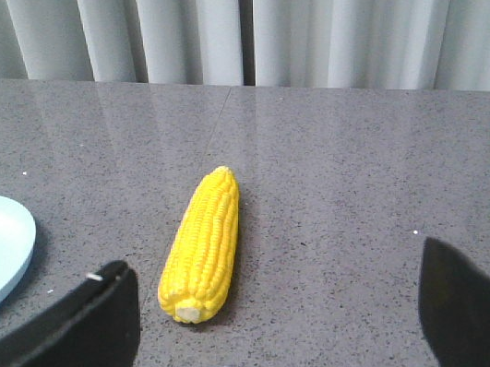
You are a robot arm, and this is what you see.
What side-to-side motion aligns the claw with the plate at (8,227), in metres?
left by 0.248 metres

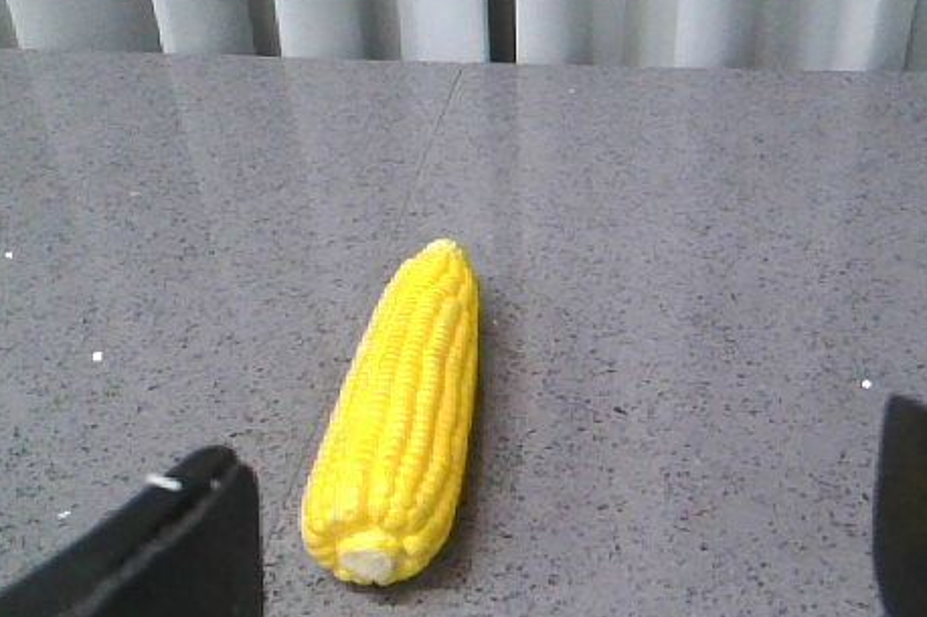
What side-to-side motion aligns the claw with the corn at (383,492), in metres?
left by 0.059 metres

